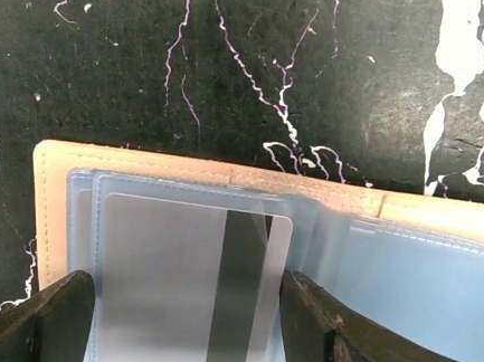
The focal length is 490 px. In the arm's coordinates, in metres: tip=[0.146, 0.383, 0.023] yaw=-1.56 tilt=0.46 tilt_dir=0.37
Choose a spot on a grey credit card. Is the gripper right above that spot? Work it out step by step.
Grey credit card: at (189, 258)
Going straight down, the gripper lands at: (183, 282)
Error right in the picture ~ 0.003 m
Error up in the picture ~ 0.009 m
Picture right, in the arm's axes = (cos(yaw), sin(yaw)) = (cos(-1.56), sin(-1.56)) = (0.011, -1.000)
Picture up, in the arm's axes = (-sin(yaw), cos(yaw)) = (1.000, 0.011)
Move = error right * picture right + error up * picture up = 0.003 * (0.011, -1.000) + 0.009 * (1.000, 0.011) = (0.009, -0.003) m
New position = tip + move = (0.146, 0.383) + (0.009, -0.003) = (0.155, 0.380) m
Length of the move = sqrt(0.009**2 + (-0.003)**2) = 0.009 m
Lined up (within 0.02 m)? 0.009 < 0.02, so yes
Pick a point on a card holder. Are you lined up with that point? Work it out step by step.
Card holder: at (466, 297)
Going straight down, the gripper lands at: (183, 282)
Error right in the picture ~ 0.082 m
Error up in the picture ~ 0.003 m
Picture right, in the arm's axes = (cos(yaw), sin(yaw)) = (cos(-1.56), sin(-1.56)) = (0.011, -1.000)
Picture up, in the arm's axes = (-sin(yaw), cos(yaw)) = (1.000, 0.011)
Move = error right * picture right + error up * picture up = 0.082 * (0.011, -1.000) + 0.003 * (1.000, 0.011) = (0.004, -0.082) m
New position = tip + move = (0.146, 0.383) + (0.004, -0.082) = (0.150, 0.301) m
Length of the move = sqrt(0.004**2 + (-0.082)**2) = 0.082 m
Lined up (within 0.02 m)? 0.082 >= 0.02, so no
